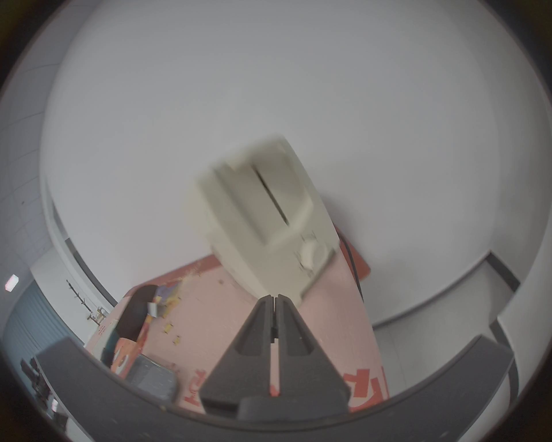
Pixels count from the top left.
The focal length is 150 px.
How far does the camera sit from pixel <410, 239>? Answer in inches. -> It's about 14.0 in away.
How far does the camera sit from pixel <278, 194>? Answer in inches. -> It's about 5.7 in away.
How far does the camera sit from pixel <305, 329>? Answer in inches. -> It's about 2.4 in away.
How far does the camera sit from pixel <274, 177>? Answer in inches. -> It's about 5.6 in away.
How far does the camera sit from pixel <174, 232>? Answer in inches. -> It's about 16.8 in away.
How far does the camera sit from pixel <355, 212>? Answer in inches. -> It's about 13.6 in away.
